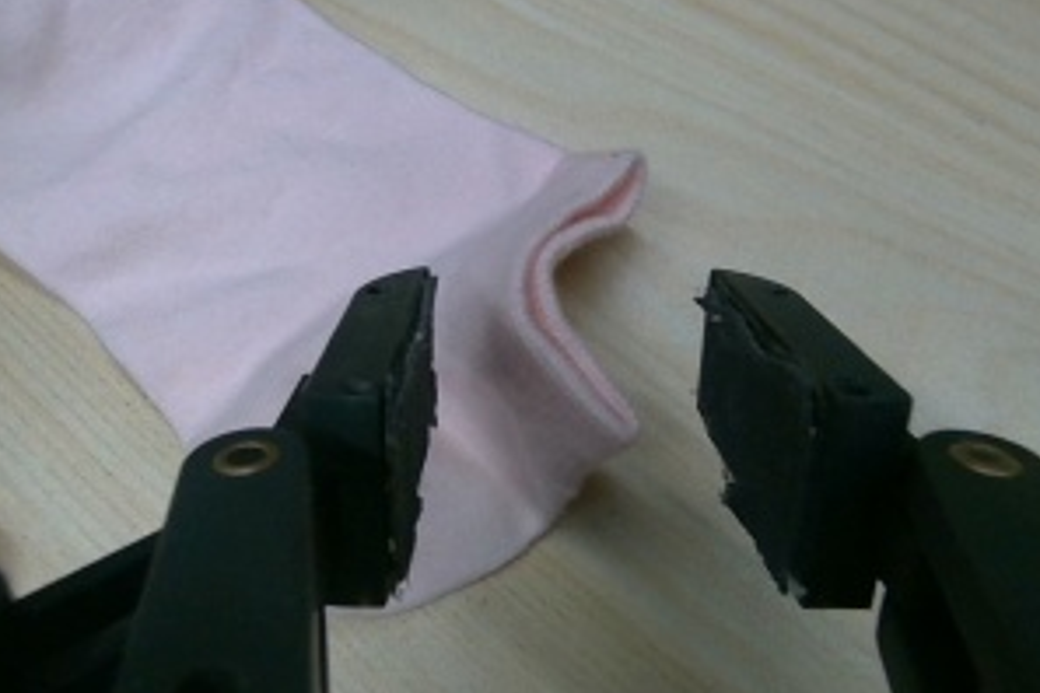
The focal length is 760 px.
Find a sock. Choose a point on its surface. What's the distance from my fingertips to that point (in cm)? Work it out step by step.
Where the fingertips would meet: pixel (563, 327), depth ≈ 11.2 cm
Sock: pixel (190, 155), depth ≈ 15.1 cm
Ahead = object depth - fingertip depth = 15.1 - 11.2 = 3.9 cm
Right of the fingertips ≈ -7.1 cm
Down from the fingertips ≈ -3.2 cm
Straight-line distance = sqrt(ahead^2 + right^2 + down^2) = sqrt(3.9^2 + (-7.1)^2 + (-3.2)^2) = 8.7 cm
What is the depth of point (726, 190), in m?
0.14
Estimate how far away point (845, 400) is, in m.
0.07
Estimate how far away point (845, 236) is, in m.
0.14
